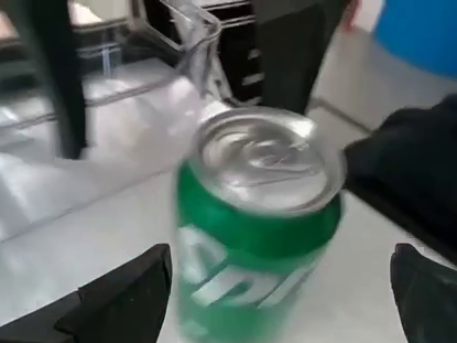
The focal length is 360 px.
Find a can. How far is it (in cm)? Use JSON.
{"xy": [254, 231], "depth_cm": 11.0}
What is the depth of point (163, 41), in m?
0.39
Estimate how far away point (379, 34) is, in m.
2.65
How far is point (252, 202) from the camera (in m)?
0.11
